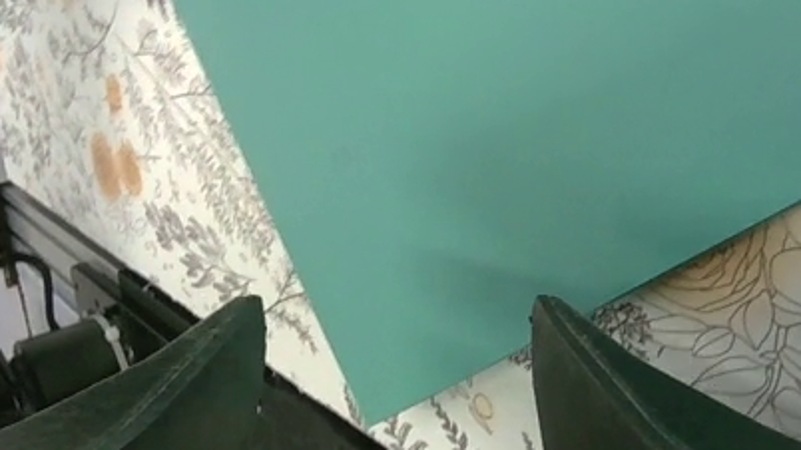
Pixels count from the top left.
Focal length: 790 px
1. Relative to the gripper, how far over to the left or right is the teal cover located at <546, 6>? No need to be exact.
Right: 3 cm
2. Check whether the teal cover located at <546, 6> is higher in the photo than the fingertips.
Yes
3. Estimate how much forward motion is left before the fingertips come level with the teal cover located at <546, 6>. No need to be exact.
6 cm
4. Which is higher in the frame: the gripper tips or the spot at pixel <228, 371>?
The gripper tips
